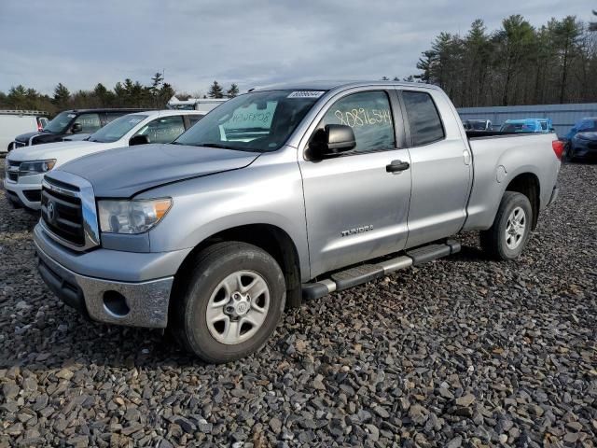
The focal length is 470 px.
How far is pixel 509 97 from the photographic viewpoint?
56.6 meters

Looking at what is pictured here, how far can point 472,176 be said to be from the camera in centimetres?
451

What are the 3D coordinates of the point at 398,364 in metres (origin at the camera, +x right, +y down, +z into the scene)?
(0.68, 0.95, 3.17)

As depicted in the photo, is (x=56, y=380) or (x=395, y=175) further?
(x=395, y=175)

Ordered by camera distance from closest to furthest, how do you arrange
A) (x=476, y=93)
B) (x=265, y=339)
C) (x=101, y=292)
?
(x=101, y=292)
(x=265, y=339)
(x=476, y=93)

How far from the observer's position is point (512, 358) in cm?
324

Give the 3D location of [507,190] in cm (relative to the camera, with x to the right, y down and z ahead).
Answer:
(238, -38, 531)

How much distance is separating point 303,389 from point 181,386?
0.76 m

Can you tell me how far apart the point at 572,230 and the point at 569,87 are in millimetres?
53966

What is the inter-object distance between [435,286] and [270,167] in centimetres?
230

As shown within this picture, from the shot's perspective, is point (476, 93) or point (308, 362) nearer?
point (308, 362)

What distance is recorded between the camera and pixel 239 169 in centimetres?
307

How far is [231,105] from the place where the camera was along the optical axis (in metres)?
4.33

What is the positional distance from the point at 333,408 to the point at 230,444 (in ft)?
2.06

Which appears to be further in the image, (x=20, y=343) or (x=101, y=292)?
(x=20, y=343)

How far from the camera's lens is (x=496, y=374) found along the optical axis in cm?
305

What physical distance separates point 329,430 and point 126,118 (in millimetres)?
7445

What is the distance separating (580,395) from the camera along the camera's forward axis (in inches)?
112

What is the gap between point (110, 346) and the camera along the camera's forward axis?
133 inches

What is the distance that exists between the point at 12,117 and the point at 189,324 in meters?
21.0

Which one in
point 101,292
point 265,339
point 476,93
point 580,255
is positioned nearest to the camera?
point 101,292

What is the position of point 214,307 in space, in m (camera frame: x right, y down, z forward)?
(-0.54, 0.53, 2.97)

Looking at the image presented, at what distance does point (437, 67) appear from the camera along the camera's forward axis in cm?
6244
